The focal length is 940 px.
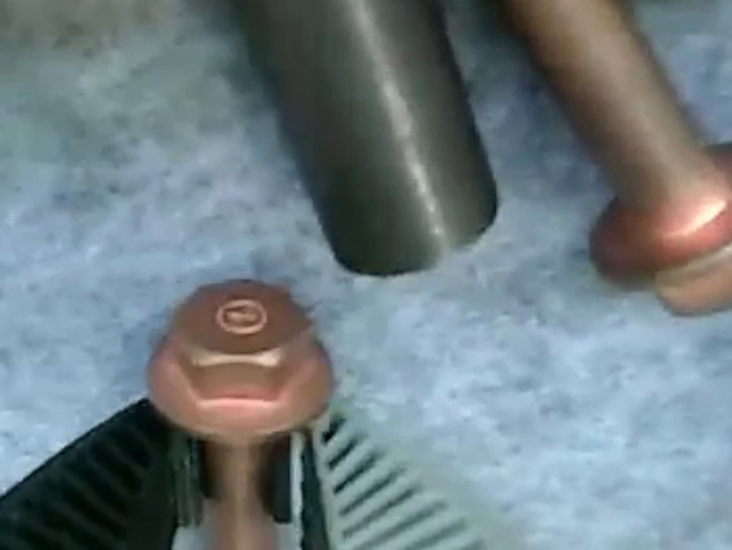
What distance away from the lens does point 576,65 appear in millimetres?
91

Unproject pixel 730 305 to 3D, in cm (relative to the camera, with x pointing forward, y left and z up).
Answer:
(10.3, -3.8, -0.3)

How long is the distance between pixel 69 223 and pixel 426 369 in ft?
0.15

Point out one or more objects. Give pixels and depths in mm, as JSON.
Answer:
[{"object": "copper bolt", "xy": [236, 365], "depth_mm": 101}]

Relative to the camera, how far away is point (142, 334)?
0.341 ft

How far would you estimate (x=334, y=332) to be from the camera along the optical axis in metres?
0.11

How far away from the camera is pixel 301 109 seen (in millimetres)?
86

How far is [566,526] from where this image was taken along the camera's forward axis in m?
0.13

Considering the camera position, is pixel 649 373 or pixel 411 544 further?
pixel 649 373

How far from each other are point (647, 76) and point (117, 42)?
5.0 cm

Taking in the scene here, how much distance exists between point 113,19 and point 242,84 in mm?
14

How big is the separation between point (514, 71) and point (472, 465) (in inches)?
2.08

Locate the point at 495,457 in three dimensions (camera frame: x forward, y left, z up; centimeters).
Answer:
(12.4, -1.6, -2.3)

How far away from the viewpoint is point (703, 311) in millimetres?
104

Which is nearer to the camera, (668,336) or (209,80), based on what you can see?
(209,80)

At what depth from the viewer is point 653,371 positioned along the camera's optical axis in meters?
0.12

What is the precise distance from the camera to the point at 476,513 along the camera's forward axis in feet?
0.33
